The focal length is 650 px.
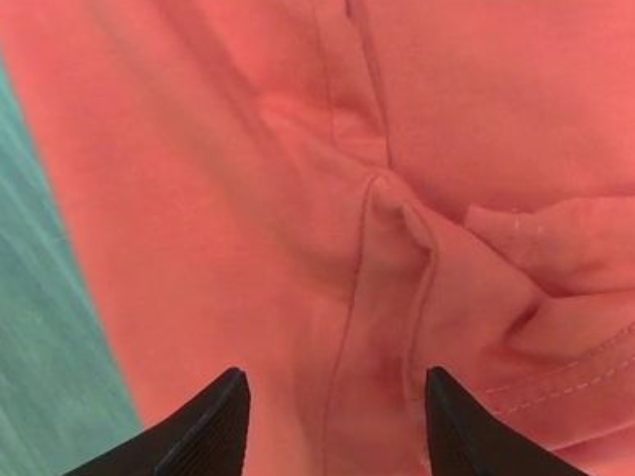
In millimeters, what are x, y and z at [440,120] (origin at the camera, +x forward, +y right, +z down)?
(160, 30, -28)

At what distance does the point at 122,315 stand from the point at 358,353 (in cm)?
6.5

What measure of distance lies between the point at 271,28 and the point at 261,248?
5.1 centimetres

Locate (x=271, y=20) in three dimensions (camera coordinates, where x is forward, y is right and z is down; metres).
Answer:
(0.152, -0.010, -0.049)

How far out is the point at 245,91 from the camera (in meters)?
0.156

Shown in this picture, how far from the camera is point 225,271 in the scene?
0.552 feet

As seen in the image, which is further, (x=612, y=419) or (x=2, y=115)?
(x=2, y=115)

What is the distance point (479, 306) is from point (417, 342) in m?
0.018

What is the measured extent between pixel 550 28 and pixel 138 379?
14.0 cm

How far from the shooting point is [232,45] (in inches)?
6.08

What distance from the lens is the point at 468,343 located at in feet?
0.519

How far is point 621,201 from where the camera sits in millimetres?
156

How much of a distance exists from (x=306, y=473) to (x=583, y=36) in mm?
132

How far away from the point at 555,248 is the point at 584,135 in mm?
28

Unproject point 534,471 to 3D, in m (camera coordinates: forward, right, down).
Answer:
(0.082, 0.029, 0.031)

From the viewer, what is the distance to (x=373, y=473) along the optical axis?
0.172 m

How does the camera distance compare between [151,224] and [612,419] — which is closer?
[612,419]

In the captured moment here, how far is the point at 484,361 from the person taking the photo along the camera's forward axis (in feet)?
0.522

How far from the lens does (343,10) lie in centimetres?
15.0

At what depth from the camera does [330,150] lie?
0.155 metres
